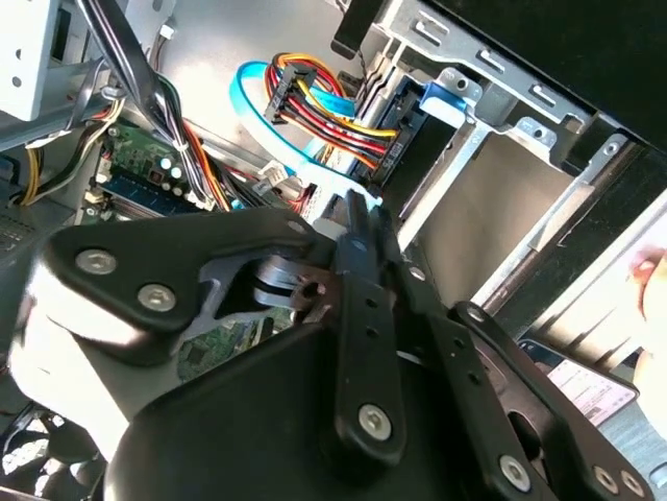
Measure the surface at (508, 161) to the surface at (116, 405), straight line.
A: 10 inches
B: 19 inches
A
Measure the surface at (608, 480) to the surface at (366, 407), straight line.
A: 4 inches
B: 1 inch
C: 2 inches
C
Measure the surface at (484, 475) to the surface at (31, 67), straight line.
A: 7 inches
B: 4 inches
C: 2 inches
A
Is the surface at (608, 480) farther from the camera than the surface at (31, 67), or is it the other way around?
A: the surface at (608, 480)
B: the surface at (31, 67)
B
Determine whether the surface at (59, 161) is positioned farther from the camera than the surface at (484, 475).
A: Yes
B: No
A
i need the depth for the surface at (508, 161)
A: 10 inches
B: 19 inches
A
